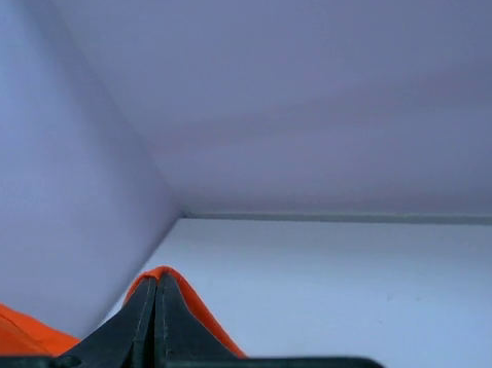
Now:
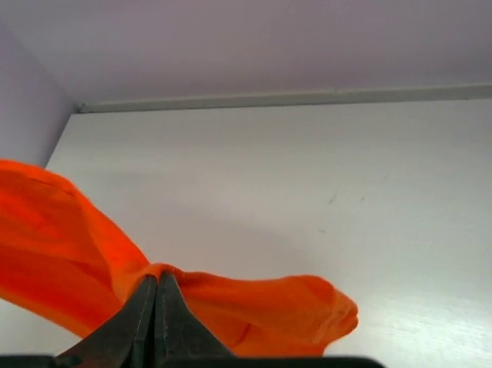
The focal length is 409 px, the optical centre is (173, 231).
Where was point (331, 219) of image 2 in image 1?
[390, 309]
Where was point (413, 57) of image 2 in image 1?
[471, 185]
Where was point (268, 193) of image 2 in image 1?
[336, 284]
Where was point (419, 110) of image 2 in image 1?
[479, 229]
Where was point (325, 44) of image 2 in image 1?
[394, 171]
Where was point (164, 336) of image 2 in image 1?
on the gripper
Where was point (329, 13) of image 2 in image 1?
[395, 148]
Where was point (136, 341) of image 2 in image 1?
on the gripper
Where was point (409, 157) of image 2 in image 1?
[467, 266]
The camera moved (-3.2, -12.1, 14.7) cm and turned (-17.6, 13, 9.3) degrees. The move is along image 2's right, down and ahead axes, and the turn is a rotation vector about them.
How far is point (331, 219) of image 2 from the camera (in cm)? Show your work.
Match in image 1: (390, 309)
Lens distortion: small
Without the rotation = (390, 309) rotated by (17.6, -13, -9.3) degrees = (281, 155)
Parallax in y = 155 - 219 = -64 px
Pixels from centre = 155 - 231 = -76 px
Depth = (focal length · move down - pixels from centre · move ahead) / parallax = (409 · (-12.1) - (-76) · 14.7) / (-64) = (-4948.9 - (-1117.2)) / (-64) = -3831.7 / (-64) = 59.9 cm
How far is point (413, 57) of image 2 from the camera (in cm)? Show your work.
Match in image 1: (471, 185)
Lens distortion: small
Without the rotation = (471, 185) rotated by (17.6, -13, -9.3) degrees = (348, 23)
Parallax in x = 348 - 413 = -65 px
Pixels from centre = 348 - 173 = 175 px
Depth = (focal length · move right - pixels from centre · move ahead) / parallax = (409 · (-3.2) - 175 · 14.7) / (-65) = (-1308.8 - 2572.5) / (-65) = -3881.3 / (-65) = 59.7 cm
